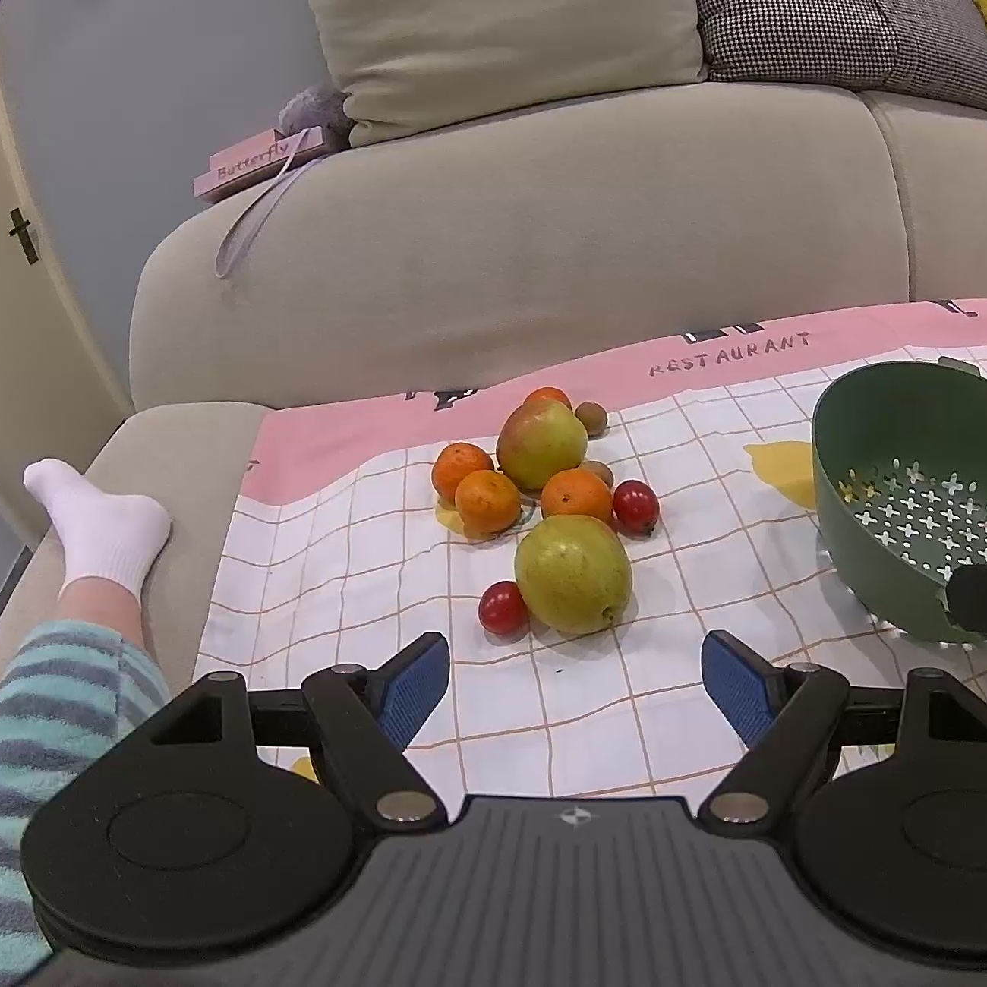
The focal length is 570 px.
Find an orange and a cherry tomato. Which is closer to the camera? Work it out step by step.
Orange: pixel (459, 461), depth ≈ 41.0 cm
Cherry tomato: pixel (637, 509), depth ≈ 36.3 cm
Comparison: 36.3 < 41.0
Closer: cherry tomato
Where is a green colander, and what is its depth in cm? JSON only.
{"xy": [936, 471], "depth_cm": 35.5}
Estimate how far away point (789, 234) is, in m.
0.53
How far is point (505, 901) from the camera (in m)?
0.05
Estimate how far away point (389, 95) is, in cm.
47.8
